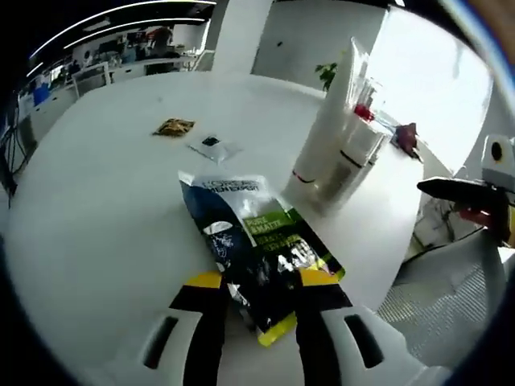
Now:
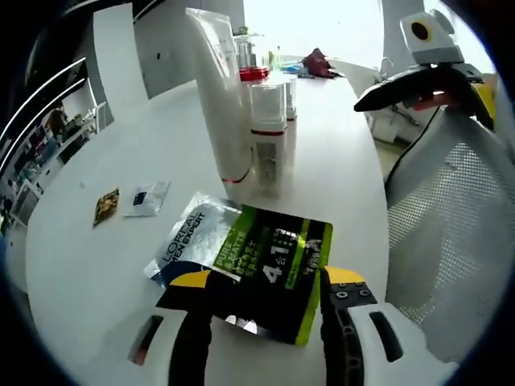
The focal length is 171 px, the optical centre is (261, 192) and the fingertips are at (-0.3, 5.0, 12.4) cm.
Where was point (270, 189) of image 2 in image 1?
[322, 204]
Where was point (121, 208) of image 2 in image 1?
[189, 138]
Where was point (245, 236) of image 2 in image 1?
[280, 226]
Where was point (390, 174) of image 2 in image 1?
[409, 261]
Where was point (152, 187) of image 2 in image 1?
[226, 141]
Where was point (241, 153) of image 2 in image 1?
[323, 162]
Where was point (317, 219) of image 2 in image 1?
[337, 260]
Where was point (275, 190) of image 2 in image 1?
[325, 207]
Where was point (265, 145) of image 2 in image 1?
[344, 168]
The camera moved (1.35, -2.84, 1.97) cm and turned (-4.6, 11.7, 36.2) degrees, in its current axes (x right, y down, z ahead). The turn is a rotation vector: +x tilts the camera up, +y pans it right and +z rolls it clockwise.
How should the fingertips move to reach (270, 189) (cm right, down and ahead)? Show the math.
In image 1: (322, 204)
Lens distortion: small
With the camera's turn undone = (322, 204) rotated by (4.6, -11.7, -36.2) degrees = (279, 165)
Parallax in y = 165 - 189 = -24 px
Pixels from centre = 165 - 192 = -27 px
Depth = (focal length · move down - pixels from centre · move ahead) / parallax = (171 · (-2.84) - (-27) · 1.97) / (-24) = (-485.64 - (-53.19)) / (-24) = -432.45 / (-24) = 18.0 cm
Right of the camera = (x - centre x) · depth / focal length = (270 - 261) · 18.0 / 171 = 0.9 cm
Down from the camera = (y - centre y) · depth / focal length = (189 - 192) · 18.0 / 171 = -0.3 cm
From the fingertips = (right, down, depth) - fingertips = (0.9, -0.3, 18.0) - (-0.3, 5.0, 12.4) = (1.2, -5.3, 5.6) cm
Would the fingertips close on that exact spot? no
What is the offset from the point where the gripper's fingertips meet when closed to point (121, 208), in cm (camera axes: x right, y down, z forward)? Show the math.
In image 1: (189, 138)
Lens distortion: too large to triangulate
Estimated depth ≈ 19.3 cm
Right of the camera ≈ -21.0 cm
Down from the camera ≈ 2.4 cm
From the fingertips = (right, down, depth) - fingertips = (-21.0, 2.4, 19.3) - (-0.3, 5.0, 12.4) = (-20.7, -2.6, 6.9) cm
Would the fingertips close on that exact spot? no
